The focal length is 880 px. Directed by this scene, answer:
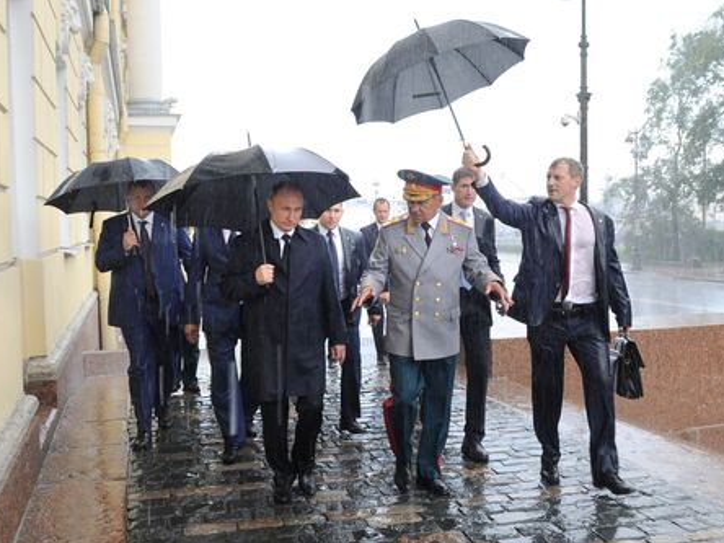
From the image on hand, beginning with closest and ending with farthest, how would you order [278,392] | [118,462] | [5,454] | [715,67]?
[5,454] → [278,392] → [118,462] → [715,67]

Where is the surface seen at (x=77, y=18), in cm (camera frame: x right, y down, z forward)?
(-337, -299, 1045)

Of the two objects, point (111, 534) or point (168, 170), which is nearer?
point (111, 534)

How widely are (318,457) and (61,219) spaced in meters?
4.13

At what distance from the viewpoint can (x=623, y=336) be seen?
17.7 feet

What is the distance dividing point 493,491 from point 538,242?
1.49m

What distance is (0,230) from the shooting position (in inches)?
182

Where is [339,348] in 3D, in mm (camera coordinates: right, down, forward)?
(-124, 430, 4954)

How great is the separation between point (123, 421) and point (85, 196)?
1.82 m

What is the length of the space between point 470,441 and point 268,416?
1600 mm

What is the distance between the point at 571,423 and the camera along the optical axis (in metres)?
6.87

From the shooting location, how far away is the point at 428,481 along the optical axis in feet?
16.7

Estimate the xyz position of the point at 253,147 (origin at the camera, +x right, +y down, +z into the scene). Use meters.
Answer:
(-0.58, -0.66, 4.71)

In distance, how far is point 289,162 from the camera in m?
4.60

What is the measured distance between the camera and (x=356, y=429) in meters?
6.70

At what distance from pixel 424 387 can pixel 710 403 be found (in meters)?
5.57

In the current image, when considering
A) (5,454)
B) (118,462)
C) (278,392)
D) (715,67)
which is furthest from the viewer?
(715,67)

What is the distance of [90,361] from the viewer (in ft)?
29.3

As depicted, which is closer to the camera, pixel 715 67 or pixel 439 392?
pixel 439 392

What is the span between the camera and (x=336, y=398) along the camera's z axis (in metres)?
8.10

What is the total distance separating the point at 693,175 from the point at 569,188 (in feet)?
113

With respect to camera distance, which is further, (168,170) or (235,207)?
(168,170)

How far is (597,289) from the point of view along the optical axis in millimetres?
5211
